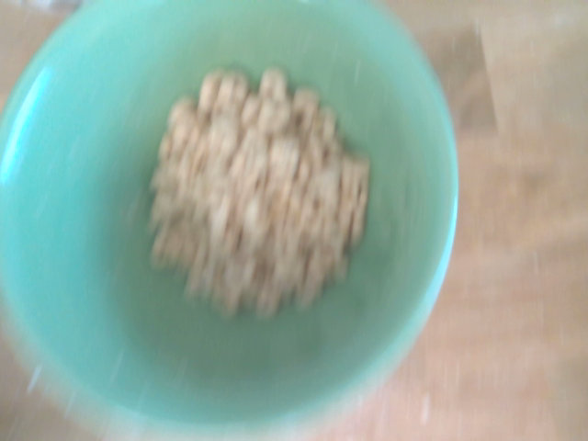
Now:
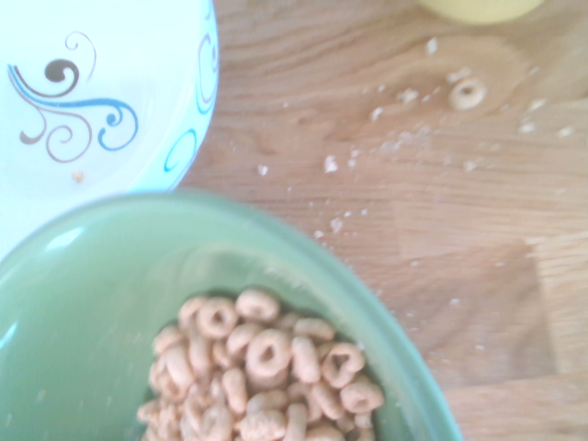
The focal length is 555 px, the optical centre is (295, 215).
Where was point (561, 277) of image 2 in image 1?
[501, 52]
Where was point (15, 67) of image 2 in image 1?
out of view
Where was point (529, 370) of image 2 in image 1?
[474, 124]
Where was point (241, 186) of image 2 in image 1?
out of view
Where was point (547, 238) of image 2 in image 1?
[491, 23]
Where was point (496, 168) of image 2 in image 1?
out of view
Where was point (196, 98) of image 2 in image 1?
out of view
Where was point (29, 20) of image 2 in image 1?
out of view
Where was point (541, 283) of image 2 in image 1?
[485, 54]
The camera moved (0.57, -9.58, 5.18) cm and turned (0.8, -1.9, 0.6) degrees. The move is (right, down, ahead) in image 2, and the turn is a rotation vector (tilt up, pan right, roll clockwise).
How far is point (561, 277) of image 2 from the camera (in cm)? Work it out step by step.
Match in image 1: (501, 52)
Lens distortion: small
Without the rotation = (501, 52) rotated by (-0.8, 1.9, -0.6) degrees = (520, 56)
Disparity in y = 56 - 277 = -221 px
Pixels from centre = 56 - 215 = -159 px
Depth = (focal length * move down - pixels from centre * move ahead) / disparity = (555 * (-9.58) - (-159) * 5.18) / (-221) = (-5316.9 - (-823.62)) / (-221) = -4493.28 / (-221) = 20.3 cm
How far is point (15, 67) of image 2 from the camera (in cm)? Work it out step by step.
Match in image 1: out of view, so can't triangulate
Estimated depth ≈ 22.3 cm
